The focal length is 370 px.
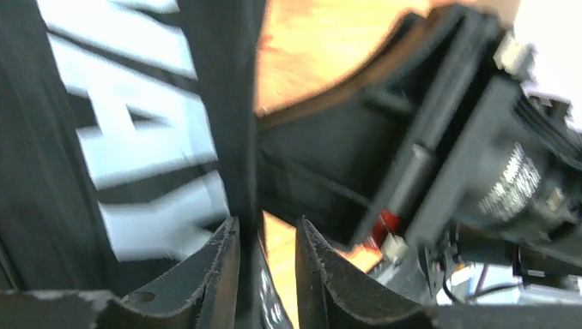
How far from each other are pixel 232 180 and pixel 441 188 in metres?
0.087

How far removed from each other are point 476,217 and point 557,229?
0.111 ft

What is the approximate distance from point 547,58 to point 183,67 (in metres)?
0.661

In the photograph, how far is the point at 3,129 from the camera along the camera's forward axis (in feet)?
0.431

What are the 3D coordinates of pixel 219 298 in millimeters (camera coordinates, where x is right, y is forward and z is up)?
(-16, 81, -30)

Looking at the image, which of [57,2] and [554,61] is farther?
[554,61]

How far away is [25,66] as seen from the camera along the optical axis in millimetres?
137

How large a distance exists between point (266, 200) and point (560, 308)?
0.133 metres

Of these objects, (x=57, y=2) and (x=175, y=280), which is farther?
(x=57, y=2)

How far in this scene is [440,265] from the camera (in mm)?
428

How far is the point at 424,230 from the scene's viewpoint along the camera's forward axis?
5.69 inches

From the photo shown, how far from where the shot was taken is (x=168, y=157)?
6.72 inches

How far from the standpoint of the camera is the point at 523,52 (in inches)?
4.82

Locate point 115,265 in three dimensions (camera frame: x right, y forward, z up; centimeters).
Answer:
(-7.7, 15.6, -4.4)

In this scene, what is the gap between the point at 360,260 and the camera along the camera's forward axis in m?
0.327

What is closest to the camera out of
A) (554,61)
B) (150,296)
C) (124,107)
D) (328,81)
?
(150,296)

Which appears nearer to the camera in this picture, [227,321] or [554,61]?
[227,321]

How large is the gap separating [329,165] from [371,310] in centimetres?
9.2

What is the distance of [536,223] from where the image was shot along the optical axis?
157 millimetres

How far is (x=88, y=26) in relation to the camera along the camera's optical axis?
6.14 inches

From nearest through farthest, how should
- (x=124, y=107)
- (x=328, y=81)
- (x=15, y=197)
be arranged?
(x=15, y=197) → (x=124, y=107) → (x=328, y=81)

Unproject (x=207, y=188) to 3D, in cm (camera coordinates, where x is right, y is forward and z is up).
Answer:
(-4.0, 17.6, -1.2)

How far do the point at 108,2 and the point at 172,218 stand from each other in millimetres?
101
